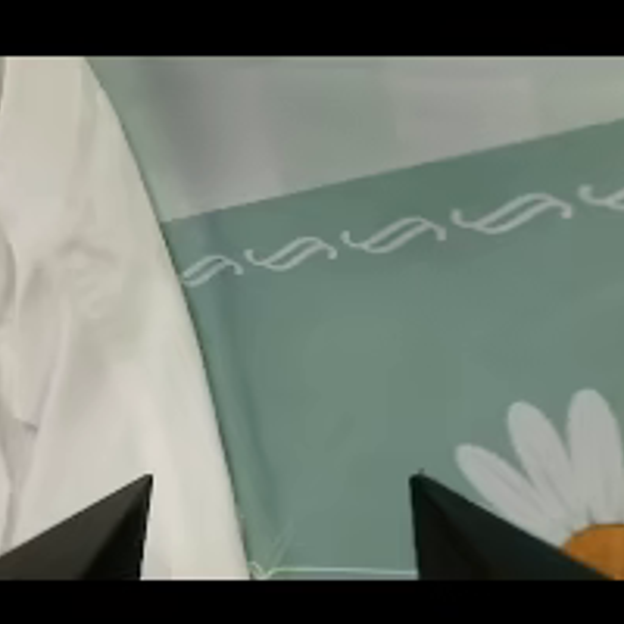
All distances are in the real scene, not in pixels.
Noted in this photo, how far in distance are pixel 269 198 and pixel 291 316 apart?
1.62 inches

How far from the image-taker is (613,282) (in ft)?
0.69

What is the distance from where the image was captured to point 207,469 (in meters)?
0.27

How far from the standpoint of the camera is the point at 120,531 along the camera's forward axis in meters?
0.16

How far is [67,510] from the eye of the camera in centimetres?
29.2

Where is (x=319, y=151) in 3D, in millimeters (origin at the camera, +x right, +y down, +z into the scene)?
(2, -51, 234)

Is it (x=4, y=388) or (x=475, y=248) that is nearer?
(x=475, y=248)

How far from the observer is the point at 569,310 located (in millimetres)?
216

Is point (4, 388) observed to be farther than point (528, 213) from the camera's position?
Yes

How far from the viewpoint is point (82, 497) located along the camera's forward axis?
11.37 inches

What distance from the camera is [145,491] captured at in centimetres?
18.0

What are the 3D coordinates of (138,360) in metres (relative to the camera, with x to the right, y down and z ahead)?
(-0.067, 0.019, 0.273)

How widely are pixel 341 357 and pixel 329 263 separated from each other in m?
0.03

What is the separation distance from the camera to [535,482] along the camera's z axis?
0.755 feet

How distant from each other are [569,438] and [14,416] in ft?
0.72

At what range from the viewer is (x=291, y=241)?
0.800ft

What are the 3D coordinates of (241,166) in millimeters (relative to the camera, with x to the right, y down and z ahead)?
(-24, -49, 244)

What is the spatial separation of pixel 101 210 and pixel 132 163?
0.90 inches

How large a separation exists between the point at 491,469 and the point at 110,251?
0.519 ft

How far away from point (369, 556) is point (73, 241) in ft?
0.54
